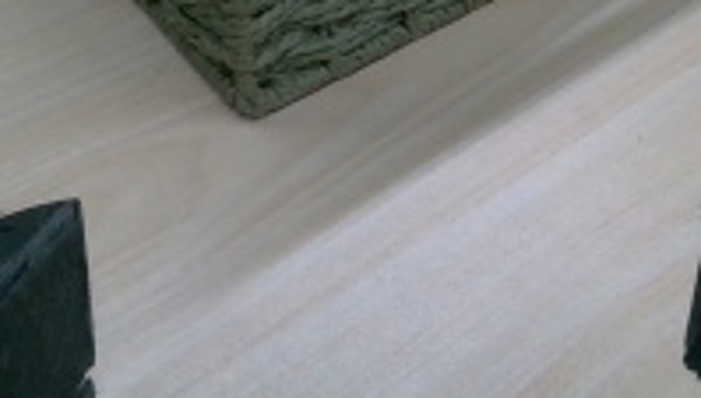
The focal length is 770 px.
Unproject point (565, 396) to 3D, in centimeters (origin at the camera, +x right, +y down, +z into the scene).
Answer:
(4.8, 4.4, 17.4)

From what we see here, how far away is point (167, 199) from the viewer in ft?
0.68

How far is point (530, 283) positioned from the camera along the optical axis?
19.2cm

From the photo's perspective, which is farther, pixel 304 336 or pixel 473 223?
pixel 473 223

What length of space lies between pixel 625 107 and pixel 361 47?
0.263 ft

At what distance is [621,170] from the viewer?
21.4 centimetres

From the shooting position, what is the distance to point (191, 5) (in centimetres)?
21.6

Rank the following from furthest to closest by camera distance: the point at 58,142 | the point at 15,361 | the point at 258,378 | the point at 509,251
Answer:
1. the point at 58,142
2. the point at 509,251
3. the point at 258,378
4. the point at 15,361

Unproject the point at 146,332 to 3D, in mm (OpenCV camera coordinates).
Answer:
(-49, 32, 183)

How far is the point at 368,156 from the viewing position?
217 mm

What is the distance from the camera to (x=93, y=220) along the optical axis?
0.20m

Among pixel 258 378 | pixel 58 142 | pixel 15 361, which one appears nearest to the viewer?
pixel 15 361

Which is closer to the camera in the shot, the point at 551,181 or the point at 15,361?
the point at 15,361

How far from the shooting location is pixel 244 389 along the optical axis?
175 millimetres

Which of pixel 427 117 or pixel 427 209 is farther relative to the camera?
pixel 427 117

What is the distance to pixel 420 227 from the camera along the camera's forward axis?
20.2 centimetres

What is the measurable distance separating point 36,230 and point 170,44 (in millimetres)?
169

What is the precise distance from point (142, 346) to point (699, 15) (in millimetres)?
204

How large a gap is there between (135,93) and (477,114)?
0.10 m

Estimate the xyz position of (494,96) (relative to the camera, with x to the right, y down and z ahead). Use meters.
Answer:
(0.043, -0.031, 0.231)

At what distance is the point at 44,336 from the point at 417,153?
14.6cm

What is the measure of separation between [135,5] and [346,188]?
0.11m

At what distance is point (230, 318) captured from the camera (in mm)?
185
